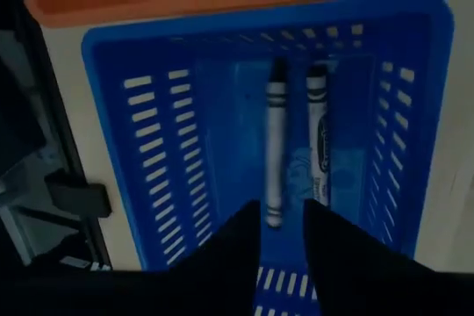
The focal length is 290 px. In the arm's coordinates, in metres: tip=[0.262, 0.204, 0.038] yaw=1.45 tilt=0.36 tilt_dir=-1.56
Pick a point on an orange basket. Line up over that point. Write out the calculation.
Orange basket: pixel (55, 13)
Spot straight below the gripper: (306, 162)
Gap right in the image ~ -0.078 m
Gap up in the image ~ 0.066 m
Image right, in the arm's axes = (cos(yaw), sin(yaw)) = (cos(1.45), sin(1.45)) = (0.121, 0.993)
Image up, in the arm's axes = (-sin(yaw), cos(yaw)) = (-0.993, 0.121)
Move = gap right * image right + gap up * image up = -0.078 * (0.121, 0.993) + 0.066 * (-0.993, 0.121) = (-0.075, -0.069) m
Goal = tip + move = (0.262, 0.204) + (-0.075, -0.069) = (0.187, 0.135) m
Distance to move = sqrt((-0.075)**2 + (-0.069)**2) = 0.102 m
Lined up to begin with (within 0.02 m)? 0.102 >= 0.02, so no
